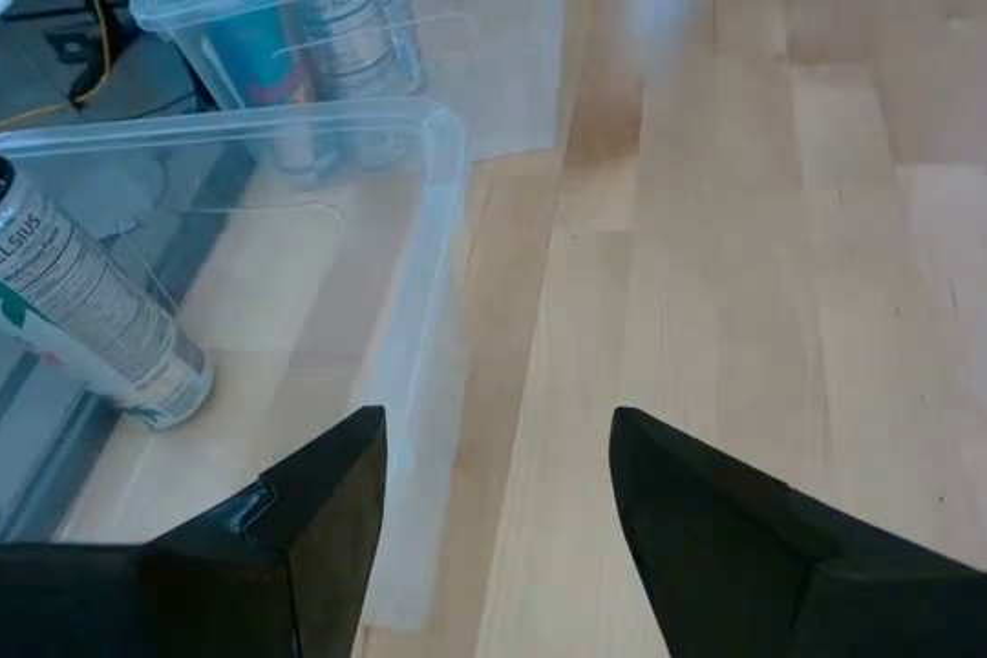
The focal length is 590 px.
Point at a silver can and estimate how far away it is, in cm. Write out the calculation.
Position in the image: (50, 293)
Opposite edges: (26, 340), (93, 240)
Apparent size = sqrt((93 - 26)^2 + (340 - 240)^2) = 120 px
Actual size ≈ 5.4 cm
Distance from the camera = focal length * actual size / apparent size = 590 * 5.4 / 120 = 26.6 cm
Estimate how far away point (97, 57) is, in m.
2.589
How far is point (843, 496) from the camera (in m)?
0.250
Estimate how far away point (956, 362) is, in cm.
26.9
